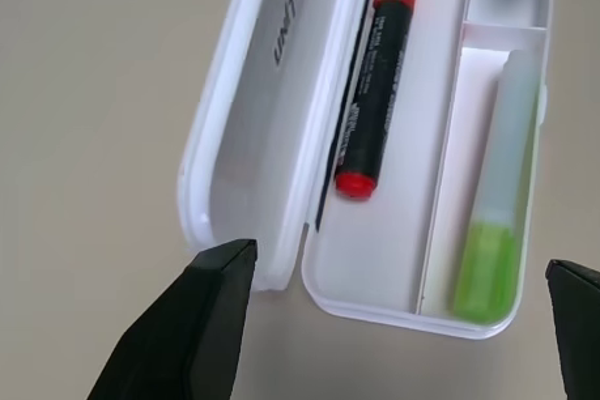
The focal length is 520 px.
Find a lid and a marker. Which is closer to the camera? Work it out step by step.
Lid: at (258, 140), depth ≈ 16.3 cm
Marker: at (371, 110), depth ≈ 22.1 cm
Comparison: 16.3 < 22.1
Closer: lid
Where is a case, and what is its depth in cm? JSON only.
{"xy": [381, 262], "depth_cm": 21.6}
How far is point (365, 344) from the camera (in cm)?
20.9
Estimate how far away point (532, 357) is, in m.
0.20
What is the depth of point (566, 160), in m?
0.22
